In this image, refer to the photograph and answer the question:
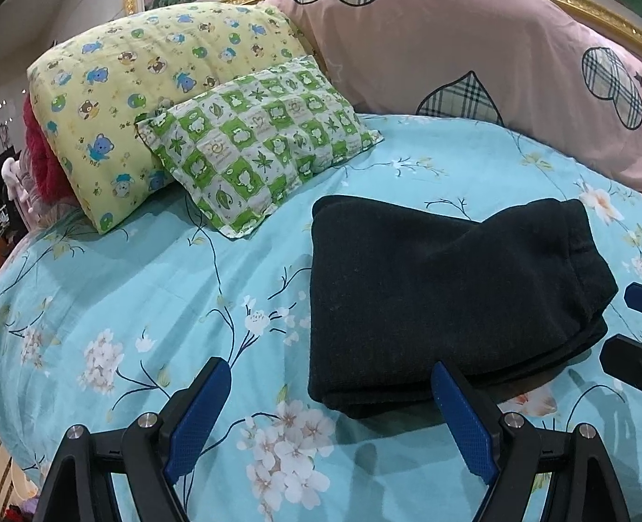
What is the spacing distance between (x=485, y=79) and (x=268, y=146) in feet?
1.368

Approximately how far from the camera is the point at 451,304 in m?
0.149

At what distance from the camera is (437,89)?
0.444 m

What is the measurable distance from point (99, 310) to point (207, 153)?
8.48 inches

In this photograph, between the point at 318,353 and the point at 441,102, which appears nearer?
the point at 318,353

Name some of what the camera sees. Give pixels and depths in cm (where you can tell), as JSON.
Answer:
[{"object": "yellow bear-print pillow", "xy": [150, 85], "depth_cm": 28.9}, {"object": "light blue floral bedsheet", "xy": [117, 295], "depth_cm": 24.9}, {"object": "pink quilt", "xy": [500, 57]}, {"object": "black pants", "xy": [449, 295], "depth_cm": 15.4}, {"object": "green checked pillow", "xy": [257, 141], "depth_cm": 33.8}]

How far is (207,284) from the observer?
256 millimetres

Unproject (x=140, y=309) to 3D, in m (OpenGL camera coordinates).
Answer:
(-0.175, -0.044, -0.234)

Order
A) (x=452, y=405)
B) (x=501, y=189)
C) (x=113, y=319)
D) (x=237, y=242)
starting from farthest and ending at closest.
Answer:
(x=501, y=189) > (x=237, y=242) > (x=113, y=319) > (x=452, y=405)

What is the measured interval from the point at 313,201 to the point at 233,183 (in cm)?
9.9

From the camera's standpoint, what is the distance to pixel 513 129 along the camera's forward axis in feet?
1.376

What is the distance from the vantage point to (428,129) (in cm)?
45.2

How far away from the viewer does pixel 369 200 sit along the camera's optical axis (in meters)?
0.211

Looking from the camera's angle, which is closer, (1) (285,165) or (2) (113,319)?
(2) (113,319)

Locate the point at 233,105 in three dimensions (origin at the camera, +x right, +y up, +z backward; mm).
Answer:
(-119, 213, -337)

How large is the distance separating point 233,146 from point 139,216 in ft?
0.555

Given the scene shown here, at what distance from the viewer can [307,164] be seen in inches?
15.63

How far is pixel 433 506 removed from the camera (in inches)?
4.13
